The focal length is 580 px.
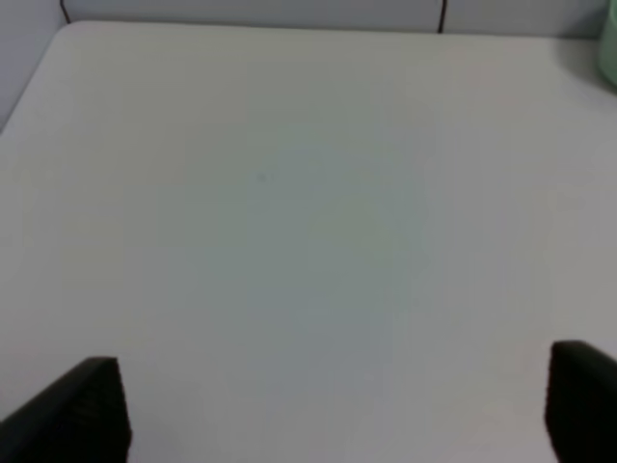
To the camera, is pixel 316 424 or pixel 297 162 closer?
pixel 316 424

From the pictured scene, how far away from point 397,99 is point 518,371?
0.28 metres

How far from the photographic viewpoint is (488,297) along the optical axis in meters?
0.41

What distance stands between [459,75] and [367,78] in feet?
0.30

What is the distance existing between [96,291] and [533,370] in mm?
295

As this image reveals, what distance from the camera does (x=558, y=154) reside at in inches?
19.98

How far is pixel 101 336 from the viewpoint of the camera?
0.39 m

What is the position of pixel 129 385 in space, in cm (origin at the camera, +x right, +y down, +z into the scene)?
(-11.0, 9.7, 36.5)

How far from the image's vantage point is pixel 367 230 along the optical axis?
0.45 m

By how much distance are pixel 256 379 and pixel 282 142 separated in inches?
8.75

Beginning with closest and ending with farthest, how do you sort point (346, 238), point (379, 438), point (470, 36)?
point (379, 438) < point (346, 238) < point (470, 36)

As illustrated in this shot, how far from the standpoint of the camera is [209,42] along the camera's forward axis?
0.61m

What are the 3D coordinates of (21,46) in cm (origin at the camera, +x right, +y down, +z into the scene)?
(-26.2, -16.6, 54.3)

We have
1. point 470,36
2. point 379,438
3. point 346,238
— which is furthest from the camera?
point 470,36

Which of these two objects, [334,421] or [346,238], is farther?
[346,238]

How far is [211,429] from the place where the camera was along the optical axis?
34.8 centimetres

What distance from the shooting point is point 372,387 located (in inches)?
14.44

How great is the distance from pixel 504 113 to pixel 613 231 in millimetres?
149

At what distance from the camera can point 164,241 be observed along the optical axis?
0.44 metres

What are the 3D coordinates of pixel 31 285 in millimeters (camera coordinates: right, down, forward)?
(-192, 41, 412)

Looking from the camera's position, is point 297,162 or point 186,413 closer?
point 186,413

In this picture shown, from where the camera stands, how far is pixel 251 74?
573 mm

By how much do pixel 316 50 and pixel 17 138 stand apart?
11.52 inches
